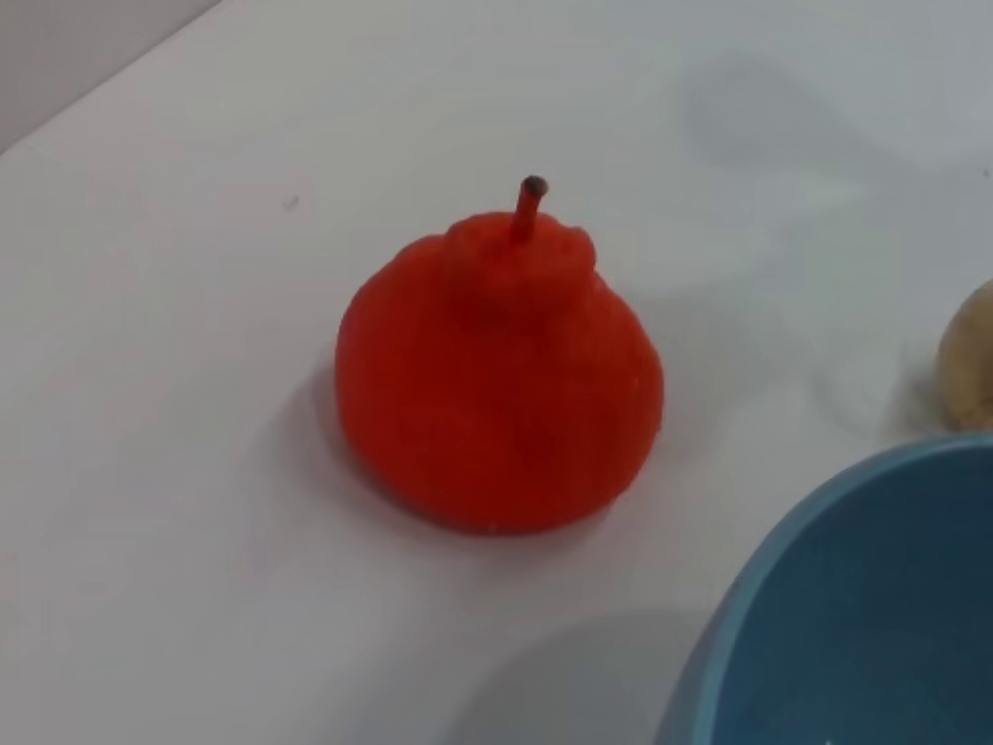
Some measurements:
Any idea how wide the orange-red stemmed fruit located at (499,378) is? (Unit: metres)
0.08 metres
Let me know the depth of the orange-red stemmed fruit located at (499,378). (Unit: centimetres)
29 centimetres
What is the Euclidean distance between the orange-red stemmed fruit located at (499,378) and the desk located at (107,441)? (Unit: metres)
0.11 metres
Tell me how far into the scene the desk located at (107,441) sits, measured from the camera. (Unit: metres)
0.34 metres
